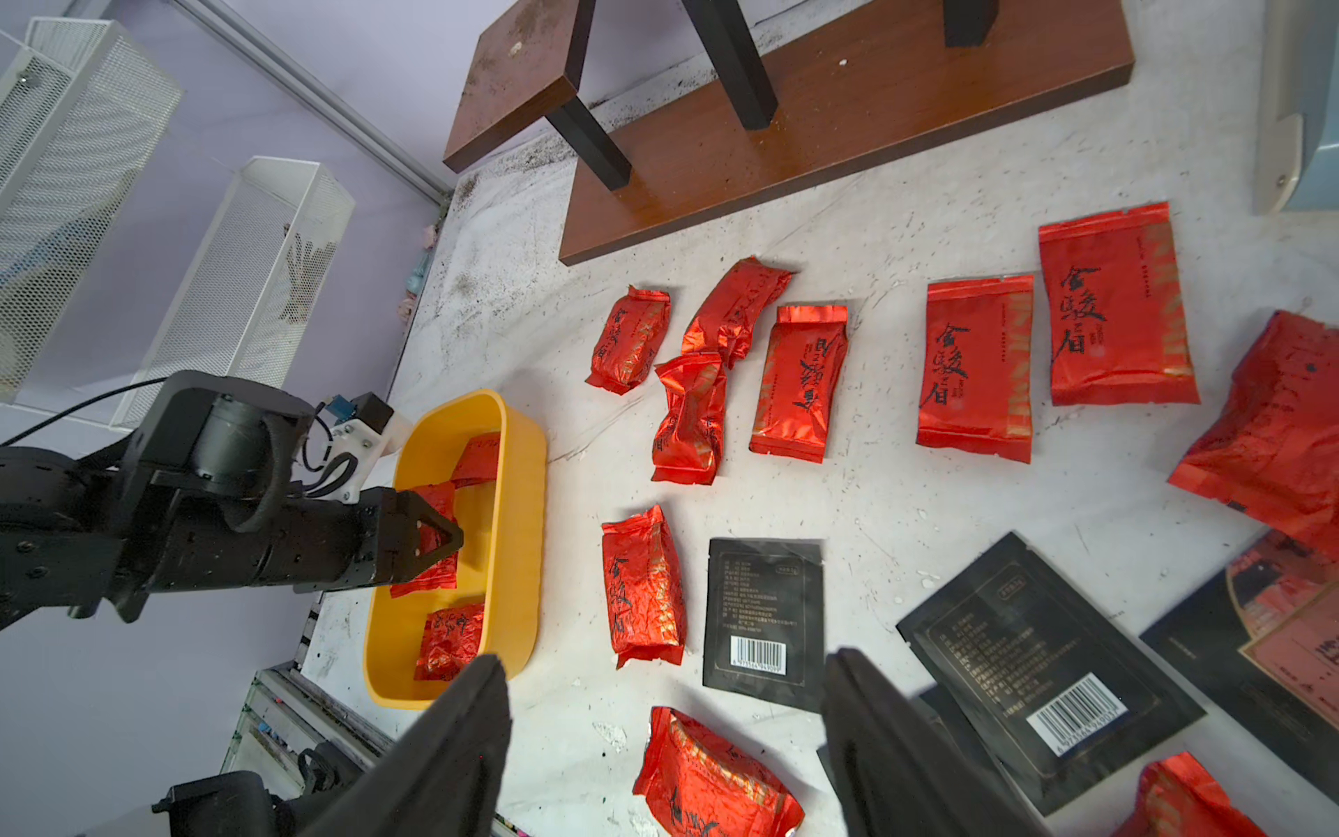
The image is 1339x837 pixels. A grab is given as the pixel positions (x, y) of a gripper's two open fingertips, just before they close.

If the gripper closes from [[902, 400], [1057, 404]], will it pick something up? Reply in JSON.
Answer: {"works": true}

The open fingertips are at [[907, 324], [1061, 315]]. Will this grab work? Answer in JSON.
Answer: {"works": false, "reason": "blocked"}

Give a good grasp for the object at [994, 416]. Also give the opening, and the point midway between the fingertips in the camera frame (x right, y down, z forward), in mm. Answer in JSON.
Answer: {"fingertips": [[907, 377], [1057, 414]], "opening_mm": 76, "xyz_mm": [186, -8, 276]}

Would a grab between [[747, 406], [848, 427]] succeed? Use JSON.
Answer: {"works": true}

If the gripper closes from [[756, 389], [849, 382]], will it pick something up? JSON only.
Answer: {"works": true}

